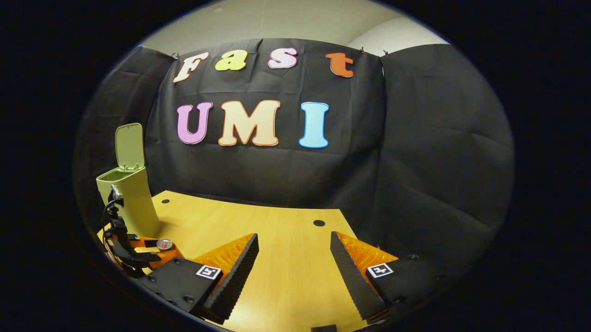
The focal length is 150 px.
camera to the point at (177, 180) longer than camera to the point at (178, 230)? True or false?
true
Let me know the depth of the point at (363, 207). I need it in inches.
approx. 37.9 inches
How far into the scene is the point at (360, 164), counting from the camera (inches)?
approx. 35.5 inches
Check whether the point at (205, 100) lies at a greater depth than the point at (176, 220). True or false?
true
